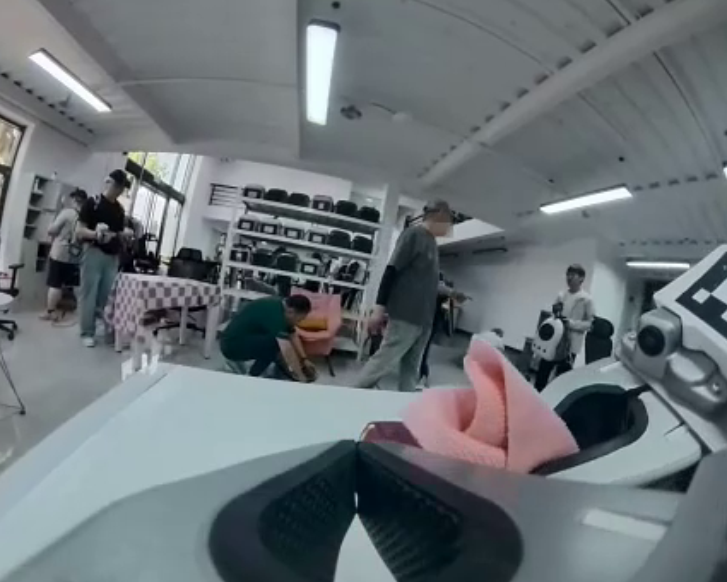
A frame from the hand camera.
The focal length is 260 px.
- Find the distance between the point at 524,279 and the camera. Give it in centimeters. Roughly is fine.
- 516 cm
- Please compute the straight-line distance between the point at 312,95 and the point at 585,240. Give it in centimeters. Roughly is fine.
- 510 cm
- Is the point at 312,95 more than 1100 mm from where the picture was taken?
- Yep
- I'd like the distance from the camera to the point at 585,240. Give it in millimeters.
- 4042 mm
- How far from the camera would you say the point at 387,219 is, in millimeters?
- 4031 mm
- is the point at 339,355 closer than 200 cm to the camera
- Nope
